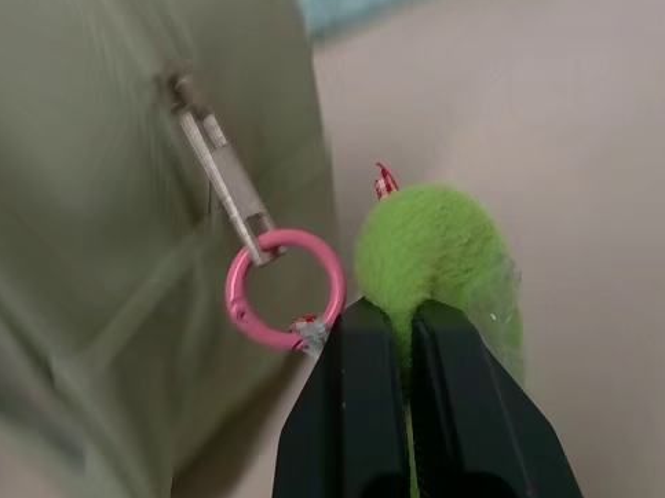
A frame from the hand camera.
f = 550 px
What's the camera depth reading for the keychain at [439, 266]?
Answer:
Maybe 93 mm.
Could you work out the distance between point [130, 160] and the keychain at [439, 266]?
Answer:
roughly 62 mm
Check whether the distance from the camera to point [150, 149] is below 200 mm. Yes or no?
Answer:
yes
I want to know how far point [132, 124] is from the camera.
Answer:
Close to 104 mm.
How far back from the lens is point [130, 160]?
Answer:
It's roughly 105 mm from the lens.
